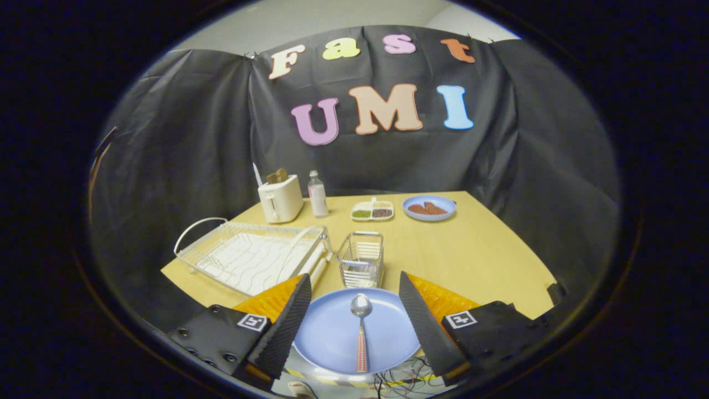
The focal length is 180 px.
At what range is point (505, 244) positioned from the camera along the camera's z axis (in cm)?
37.2

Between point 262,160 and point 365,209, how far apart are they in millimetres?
856

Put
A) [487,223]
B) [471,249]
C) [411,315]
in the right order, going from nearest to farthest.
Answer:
[411,315]
[471,249]
[487,223]

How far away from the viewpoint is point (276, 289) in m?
0.105

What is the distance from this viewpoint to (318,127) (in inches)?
35.79

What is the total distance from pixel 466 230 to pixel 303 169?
0.925 m

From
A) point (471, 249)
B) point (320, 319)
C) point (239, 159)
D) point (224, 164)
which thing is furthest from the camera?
point (239, 159)

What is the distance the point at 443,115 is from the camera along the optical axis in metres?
0.728

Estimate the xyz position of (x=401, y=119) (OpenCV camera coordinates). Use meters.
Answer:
(0.218, -0.499, 0.792)

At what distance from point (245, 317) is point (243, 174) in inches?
47.68

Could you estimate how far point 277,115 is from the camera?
3.010ft

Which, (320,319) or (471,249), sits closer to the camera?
(320,319)

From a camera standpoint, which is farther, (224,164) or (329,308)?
(224,164)

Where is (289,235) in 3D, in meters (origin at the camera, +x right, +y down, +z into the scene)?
(-0.228, 0.111, 0.575)

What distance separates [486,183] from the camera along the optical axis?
2.582 feet

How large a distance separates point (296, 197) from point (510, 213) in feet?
3.757

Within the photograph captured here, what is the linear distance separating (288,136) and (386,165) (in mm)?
622

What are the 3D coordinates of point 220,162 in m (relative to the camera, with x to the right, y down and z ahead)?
(-0.823, -0.309, 0.827)

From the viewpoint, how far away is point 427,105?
2.391ft

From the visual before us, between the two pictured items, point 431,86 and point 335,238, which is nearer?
point 335,238

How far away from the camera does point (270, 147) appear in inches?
40.25

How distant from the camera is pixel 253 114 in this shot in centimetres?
93.2

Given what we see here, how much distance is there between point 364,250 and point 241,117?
4.051 feet
